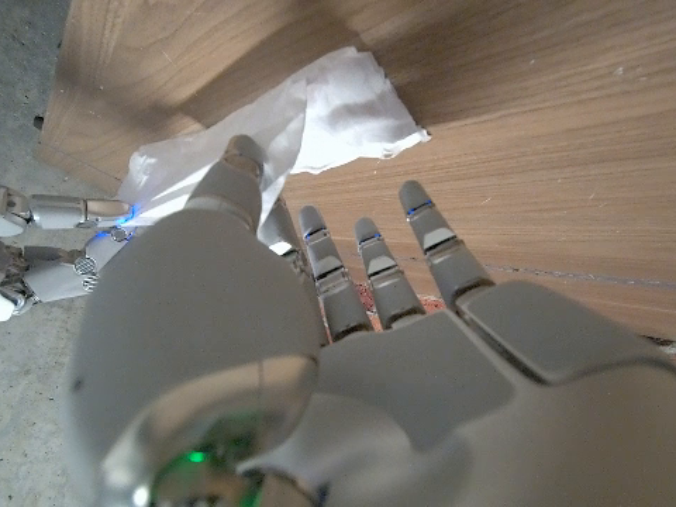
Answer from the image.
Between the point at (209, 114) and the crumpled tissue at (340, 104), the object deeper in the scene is the point at (209, 114).
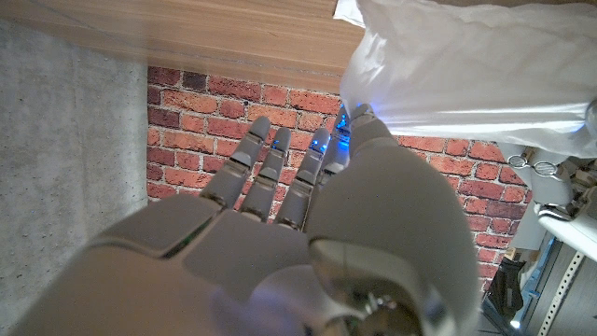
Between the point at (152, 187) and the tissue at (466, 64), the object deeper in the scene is the point at (152, 187).
